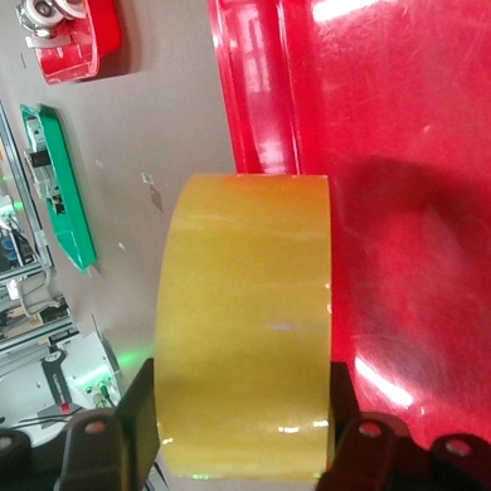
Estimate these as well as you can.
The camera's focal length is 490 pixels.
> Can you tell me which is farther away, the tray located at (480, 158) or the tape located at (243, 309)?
That would be the tray.
